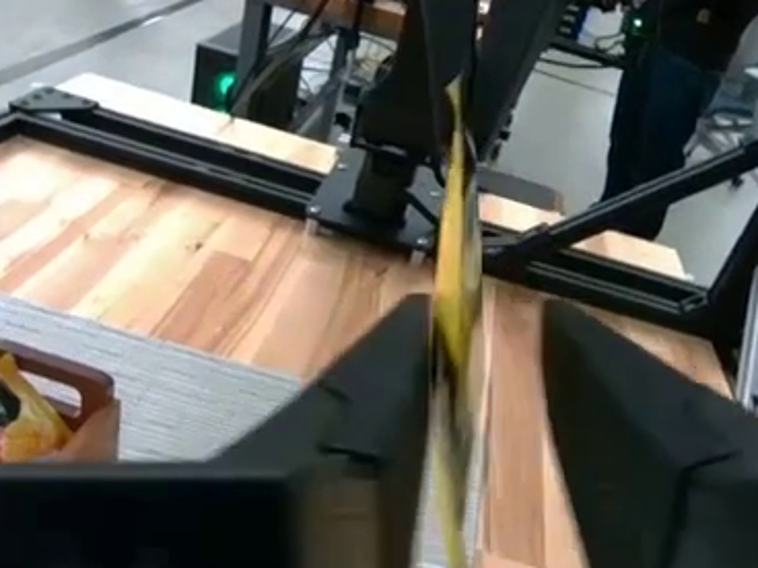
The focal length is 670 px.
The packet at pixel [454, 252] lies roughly 0.6 in from the fingertips.
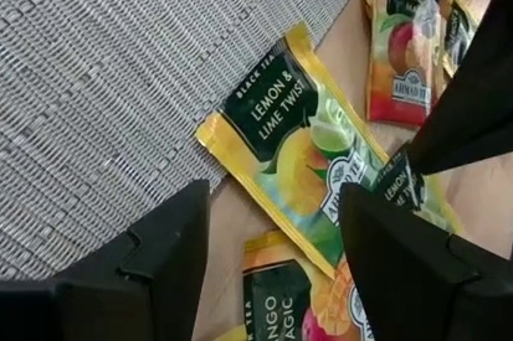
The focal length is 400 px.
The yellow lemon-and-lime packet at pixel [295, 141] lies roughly 1.7 in from the fingertips.
